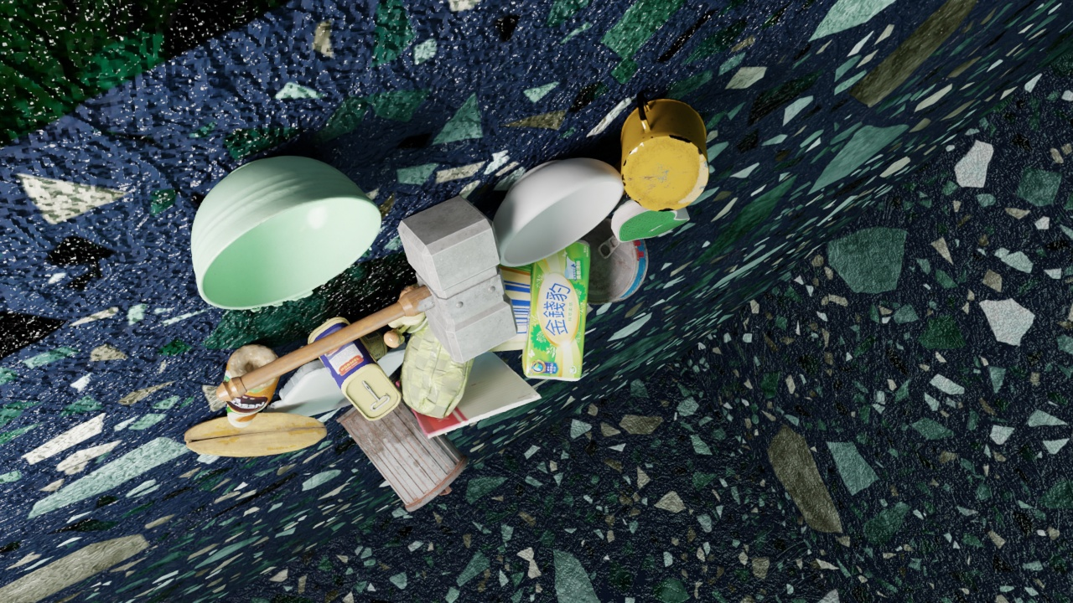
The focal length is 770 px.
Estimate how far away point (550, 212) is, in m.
0.88
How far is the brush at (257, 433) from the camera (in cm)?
107.1
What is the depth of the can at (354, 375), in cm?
97.7
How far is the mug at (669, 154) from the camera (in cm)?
87.0
